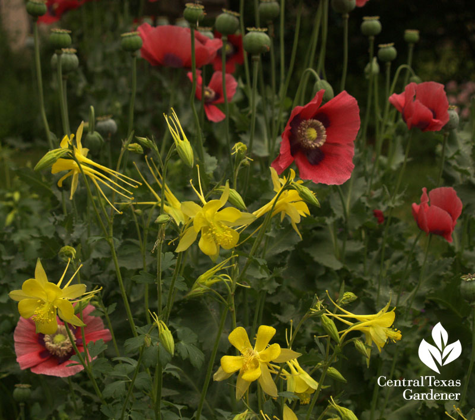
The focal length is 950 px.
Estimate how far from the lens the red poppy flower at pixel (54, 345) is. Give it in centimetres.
87.3
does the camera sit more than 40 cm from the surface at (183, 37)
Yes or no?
yes
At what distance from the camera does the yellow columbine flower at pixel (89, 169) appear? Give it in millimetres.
741
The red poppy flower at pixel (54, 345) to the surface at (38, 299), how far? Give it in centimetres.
18.3
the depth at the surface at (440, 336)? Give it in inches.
36.3
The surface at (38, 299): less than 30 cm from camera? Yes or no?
no
